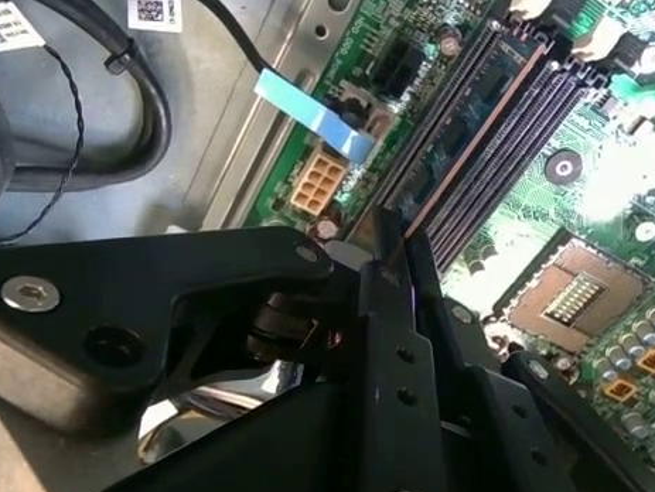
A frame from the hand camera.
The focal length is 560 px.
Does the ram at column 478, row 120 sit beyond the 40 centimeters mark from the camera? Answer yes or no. No.
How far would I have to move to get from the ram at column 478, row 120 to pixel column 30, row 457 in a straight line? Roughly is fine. I get 14 centimeters.
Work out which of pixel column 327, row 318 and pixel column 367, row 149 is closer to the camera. Pixel column 327, row 318 is nearer the lens.
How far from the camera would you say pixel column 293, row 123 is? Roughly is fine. About 17 centimeters.
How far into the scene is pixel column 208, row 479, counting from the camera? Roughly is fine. Its depth is about 7 centimeters.
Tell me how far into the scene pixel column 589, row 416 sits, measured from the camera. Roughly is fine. Pixel column 589, row 416 sits about 10 centimeters away.
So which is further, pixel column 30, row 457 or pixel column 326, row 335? Pixel column 326, row 335 is the farther one.
